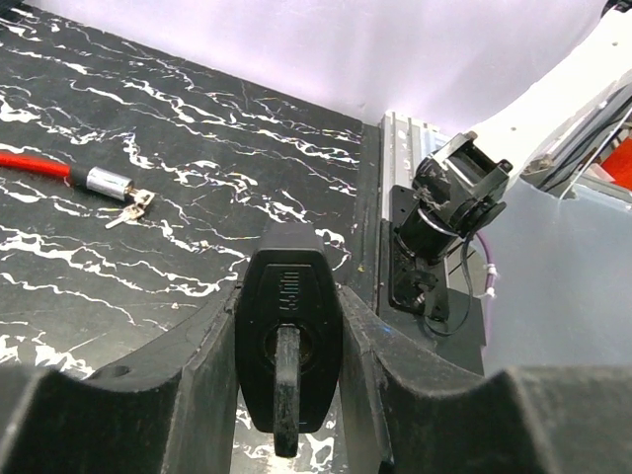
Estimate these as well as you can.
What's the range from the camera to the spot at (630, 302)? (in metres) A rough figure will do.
0.61
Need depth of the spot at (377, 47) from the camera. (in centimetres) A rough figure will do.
65
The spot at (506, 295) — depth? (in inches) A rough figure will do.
21
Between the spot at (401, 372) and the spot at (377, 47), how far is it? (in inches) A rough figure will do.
26
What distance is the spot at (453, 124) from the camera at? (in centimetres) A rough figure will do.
74
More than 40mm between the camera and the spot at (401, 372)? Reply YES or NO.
YES.
